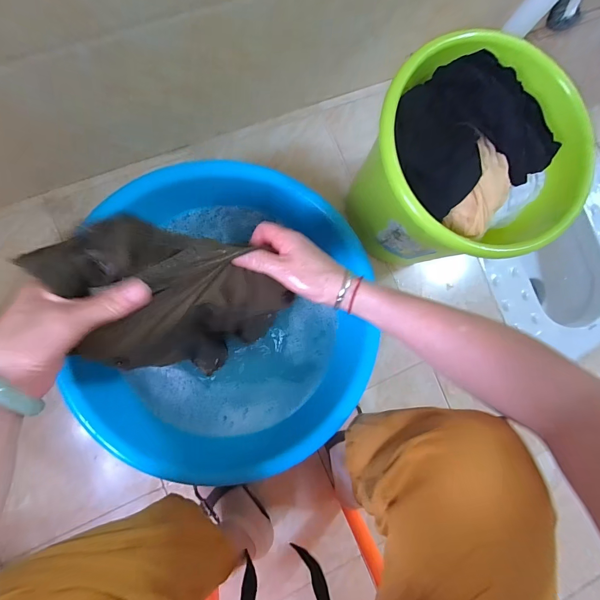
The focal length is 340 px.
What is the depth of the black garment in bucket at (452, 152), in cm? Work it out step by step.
Endpoints: (404, 178), (539, 103)
Real size ≈ 21.8 cm
Apparent size = √((539 − 404)² + (178 − 103)²) = 154 px
Distance from the camera = focal length × real size ÷ apparent size = 340 × 21.8 ÷ 154 = 48.1 cm
